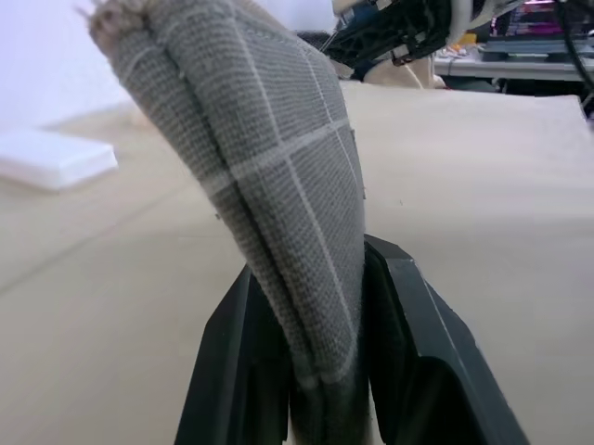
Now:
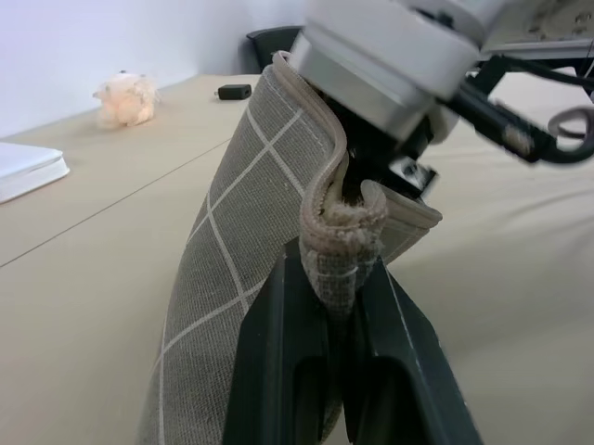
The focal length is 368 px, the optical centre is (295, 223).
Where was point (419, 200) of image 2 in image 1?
moved
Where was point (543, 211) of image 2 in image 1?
[544, 228]
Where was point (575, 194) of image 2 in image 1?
[572, 215]
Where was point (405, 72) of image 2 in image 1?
moved
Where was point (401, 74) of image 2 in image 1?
moved
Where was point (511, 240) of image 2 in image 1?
[518, 251]
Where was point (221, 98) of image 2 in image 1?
hidden
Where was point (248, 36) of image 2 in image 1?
hidden
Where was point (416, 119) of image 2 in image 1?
moved
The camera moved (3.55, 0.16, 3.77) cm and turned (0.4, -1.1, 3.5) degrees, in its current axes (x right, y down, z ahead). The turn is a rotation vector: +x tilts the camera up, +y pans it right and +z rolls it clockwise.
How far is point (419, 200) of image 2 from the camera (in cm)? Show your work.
In image 1: it moved, so can't triangulate
Estimated depth ~ 13.4 cm
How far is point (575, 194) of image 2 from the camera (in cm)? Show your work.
In image 1: (572, 215)
Lens distortion: too large to triangulate
Estimated depth ~ 26.1 cm
